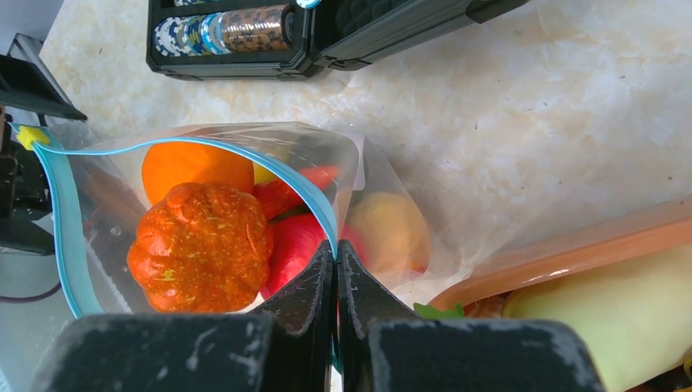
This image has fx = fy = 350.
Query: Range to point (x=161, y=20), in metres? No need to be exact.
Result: 0.38 metres
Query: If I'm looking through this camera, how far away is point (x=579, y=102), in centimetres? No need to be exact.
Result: 28 centimetres
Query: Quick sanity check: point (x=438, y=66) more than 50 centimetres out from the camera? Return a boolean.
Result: false
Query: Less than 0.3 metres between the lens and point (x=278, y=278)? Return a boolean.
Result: true
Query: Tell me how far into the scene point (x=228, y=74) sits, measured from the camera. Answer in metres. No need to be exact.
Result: 0.38 metres
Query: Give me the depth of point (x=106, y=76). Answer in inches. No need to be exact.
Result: 20 inches
